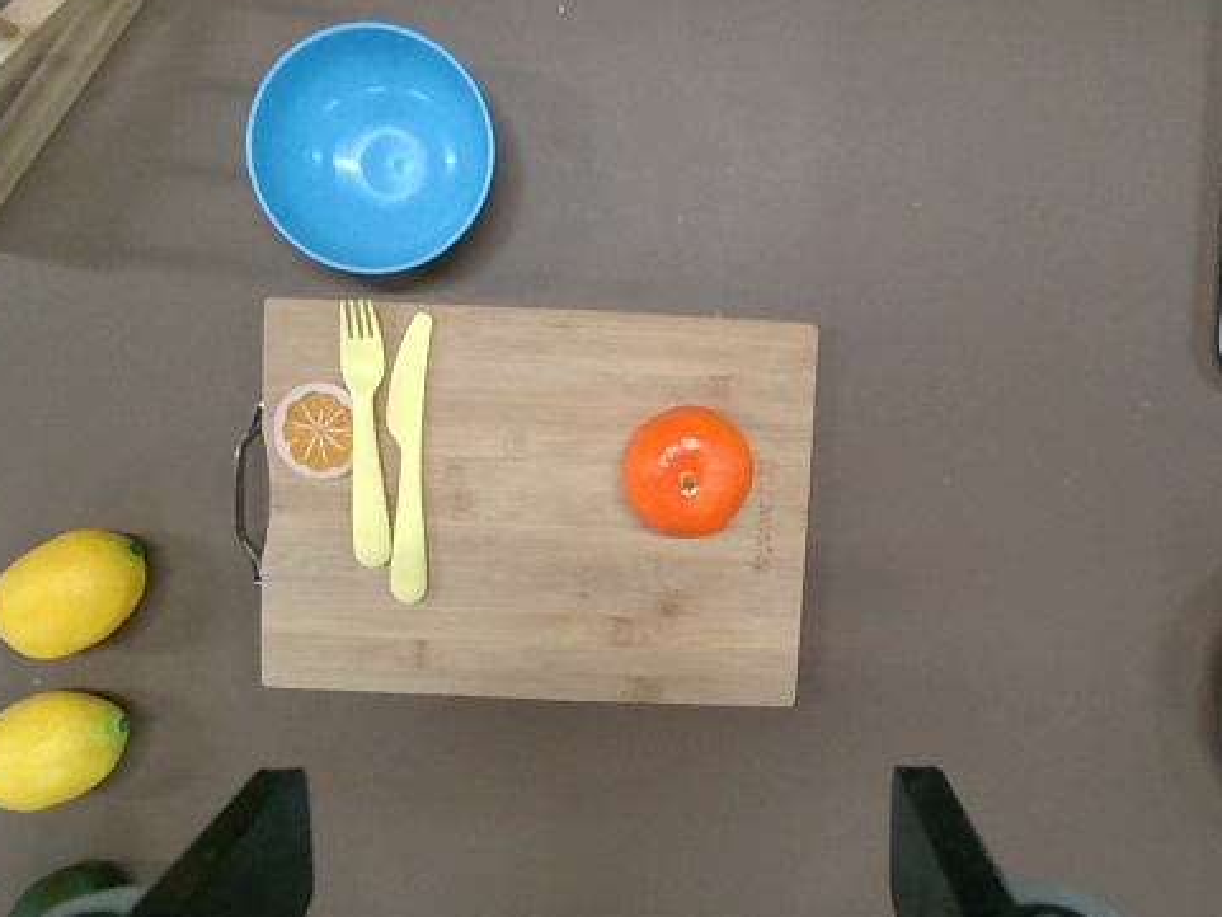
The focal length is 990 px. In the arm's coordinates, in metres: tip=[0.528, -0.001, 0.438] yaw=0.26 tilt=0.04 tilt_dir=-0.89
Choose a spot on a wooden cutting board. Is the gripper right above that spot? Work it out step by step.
Wooden cutting board: pixel (560, 598)
Where the gripper would land: (636, 439)
Error right in the image ≈ -0.049 m
Error up in the image ≈ -0.102 m
Image right, in the arm's axes = (cos(yaw), sin(yaw)) = (cos(0.26), sin(0.26)) = (0.966, 0.257)
Image up, in the arm's axes = (-sin(yaw), cos(yaw)) = (-0.257, 0.966)
Move = error right · image right + error up · image up = -0.049 · (0.966, 0.257) + (-0.102) · (-0.257, 0.966) = (-0.021, -0.111) m
Goal = tip + move = (0.528, -0.001) + (-0.021, -0.111) = (0.507, -0.112) m
Length of the move = √((-0.021)² + (-0.111)²) = 0.113 m
Lined up (within 0.02 m)? 0.113 ≥ 0.02, so no
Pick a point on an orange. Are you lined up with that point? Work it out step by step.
Orange: pixel (689, 458)
Where the gripper would land: (636, 439)
Error right in the image ≈ 0.029 m
Error up in the image ≈ -0.009 m
Image right, in the arm's axes = (cos(yaw), sin(yaw)) = (cos(0.26), sin(0.26)) = (0.966, 0.257)
Image up, in the arm's axes = (-sin(yaw), cos(yaw)) = (-0.257, 0.966)
Move = error right · image right + error up · image up = 0.029 · (0.966, 0.257) + (-0.009) · (-0.257, 0.966) = (0.030, -0.001) m
Goal = tip + move = (0.528, -0.001) + (0.030, -0.001) = (0.558, -0.002) m
Length of the move = √(0.030² + (-0.001)²) = 0.030 m
Lined up (within 0.02 m)? 0.030 ≥ 0.02, so no
